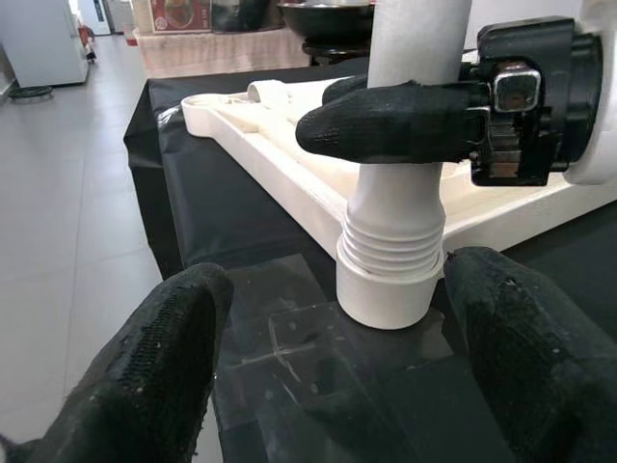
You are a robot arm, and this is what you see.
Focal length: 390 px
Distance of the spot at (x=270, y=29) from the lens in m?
That's 1.091 m.
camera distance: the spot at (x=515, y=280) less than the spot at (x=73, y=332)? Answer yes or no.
yes
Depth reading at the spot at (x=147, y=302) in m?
The spot at (x=147, y=302) sits about 0.078 m away.
